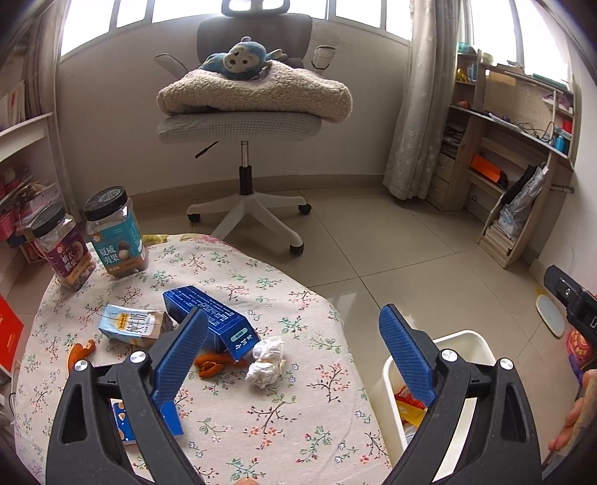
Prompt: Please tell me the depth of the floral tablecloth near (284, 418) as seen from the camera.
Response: Estimated at 21.4 cm.

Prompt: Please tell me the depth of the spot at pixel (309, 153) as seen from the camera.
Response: Estimated at 126.3 cm.

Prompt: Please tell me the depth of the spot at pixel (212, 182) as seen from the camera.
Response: Estimated at 119.7 cm.

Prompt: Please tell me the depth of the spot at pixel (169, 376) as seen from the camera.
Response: Estimated at 6.9 cm.

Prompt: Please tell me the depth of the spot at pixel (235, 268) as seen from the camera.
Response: Estimated at 44.8 cm.

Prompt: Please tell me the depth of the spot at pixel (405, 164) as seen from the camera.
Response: Estimated at 114.1 cm.

